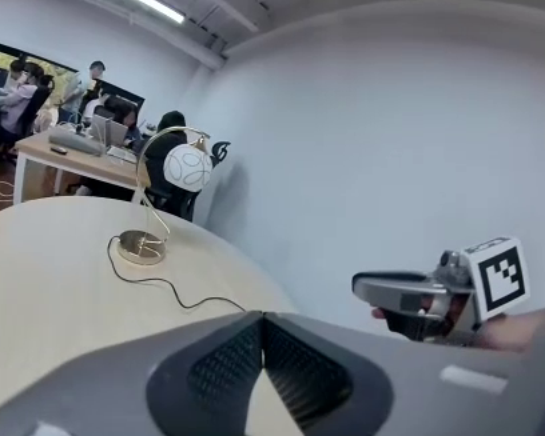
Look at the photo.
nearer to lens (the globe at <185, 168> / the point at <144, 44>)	The globe at <185, 168>
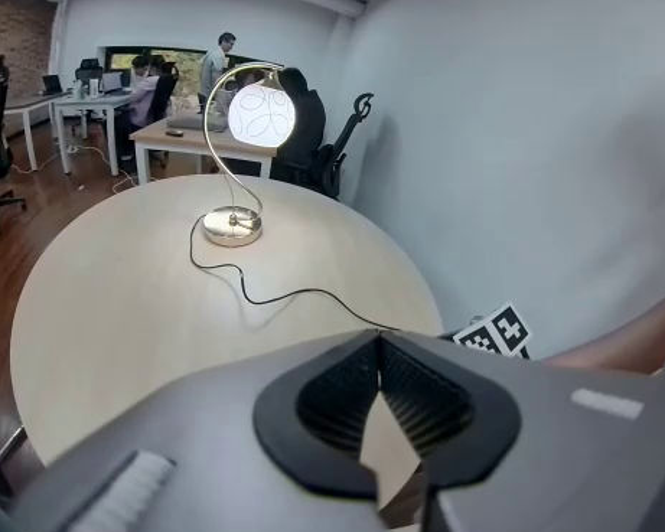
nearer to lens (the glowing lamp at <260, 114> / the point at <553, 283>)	The glowing lamp at <260, 114>
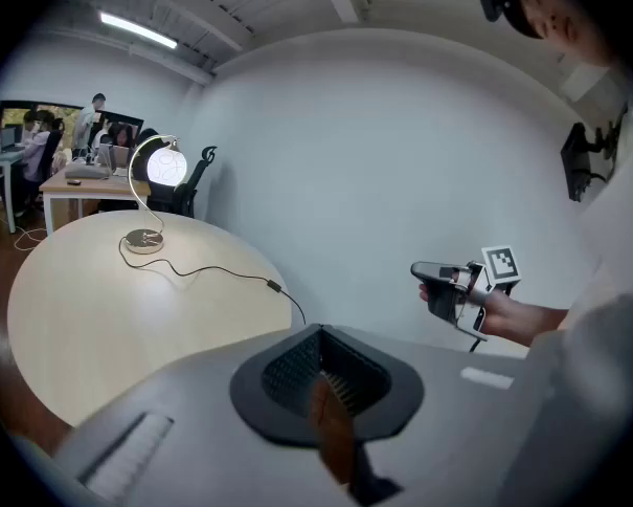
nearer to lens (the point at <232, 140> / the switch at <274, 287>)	The switch at <274, 287>
